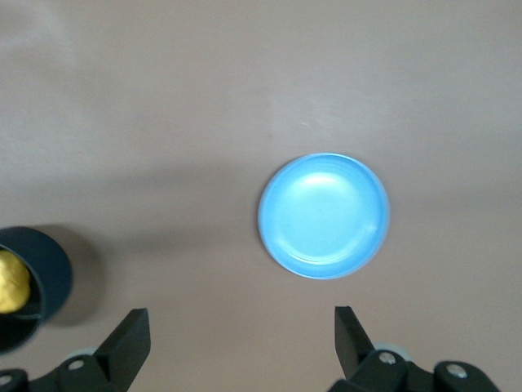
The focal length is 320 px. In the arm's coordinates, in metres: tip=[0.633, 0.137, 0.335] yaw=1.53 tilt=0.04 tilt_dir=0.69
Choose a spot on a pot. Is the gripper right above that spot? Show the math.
Pot: at (37, 274)
Spot straight below the gripper: (248, 204)
Error right in the picture: about -0.281 m
Error up in the picture: about -0.074 m
Picture right, in the arm's axes = (cos(yaw), sin(yaw)) = (cos(1.53), sin(1.53)) = (0.041, 0.999)
Picture up, in the arm's axes = (-sin(yaw), cos(yaw)) = (-0.999, 0.041)
Move = error right * picture right + error up * picture up = -0.281 * (0.041, 0.999) + (-0.074) * (-0.999, 0.041) = (0.062, -0.284) m
New position = tip + move = (0.633, 0.137) + (0.062, -0.284) = (0.695, -0.147) m
Distance to move = sqrt(0.062^2 + (-0.284)^2) = 0.291 m
Lined up (within 0.02 m)? 0.291 >= 0.02, so no
